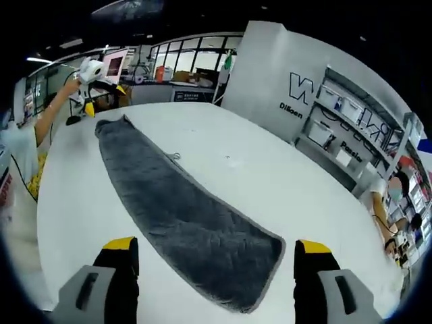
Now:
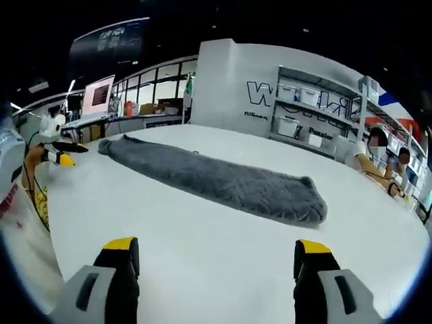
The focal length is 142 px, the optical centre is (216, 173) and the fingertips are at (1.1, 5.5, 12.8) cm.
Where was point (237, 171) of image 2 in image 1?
[197, 202]
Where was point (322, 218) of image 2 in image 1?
[242, 311]
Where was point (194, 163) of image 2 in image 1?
[157, 175]
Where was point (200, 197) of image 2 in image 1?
[137, 227]
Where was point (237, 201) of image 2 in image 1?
[163, 249]
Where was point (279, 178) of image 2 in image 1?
[245, 228]
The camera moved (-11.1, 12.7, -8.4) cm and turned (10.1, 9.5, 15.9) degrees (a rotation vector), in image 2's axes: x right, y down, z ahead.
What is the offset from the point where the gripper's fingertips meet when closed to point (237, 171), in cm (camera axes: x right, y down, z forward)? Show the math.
Match in image 1: (197, 202)
Lens distortion: small
Corrected for the turn = (197, 202) rotated by (-10.1, -9.5, -15.9) degrees = (184, 239)
Disparity in y = 239 − 171 = 68 px
Pixels from centre = 239 − 173 = 66 px
Depth = (focal length × move down − pixels from centre × move ahead) / disparity = (142 × 12.7 − 66 × (-8.4)) / 68 = (1803.4 − (-554.4)) / 68 = 2357.8 / 68 = 34.7 cm
Right of the camera ≈ 5.0 cm
Down from the camera ≈ -0.6 cm
From the fingertips = (right, down, depth) − fingertips = (5.0, -0.6, 34.7) − (1.1, 5.5, 12.8) = (3.9, -6.1, 21.9) cm
Between the fingers? no
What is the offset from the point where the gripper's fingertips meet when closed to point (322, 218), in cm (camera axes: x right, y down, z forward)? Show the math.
Match in image 1: (242, 311)
Lens distortion: too large to triangulate
Estimated depth ≈ 18.9 cm
Right of the camera ≈ 18.3 cm
Down from the camera ≈ 7.8 cm
From the fingertips = (right, down, depth) − fingertips = (18.3, 7.8, 18.9) − (1.1, 5.5, 12.8) = (17.2, 2.3, 6.1) cm
Between the fingers? no
